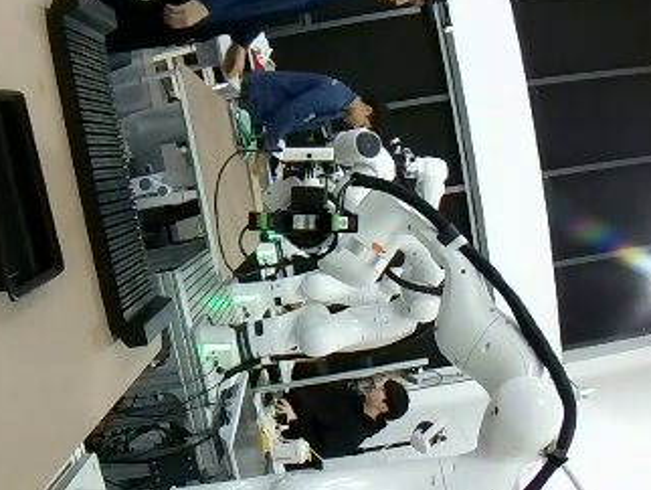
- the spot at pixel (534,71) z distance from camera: 4.93 meters
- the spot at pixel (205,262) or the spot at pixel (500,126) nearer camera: The spot at pixel (205,262)
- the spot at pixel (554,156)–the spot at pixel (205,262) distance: 3.56 meters
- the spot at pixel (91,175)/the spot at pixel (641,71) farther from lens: The spot at pixel (641,71)
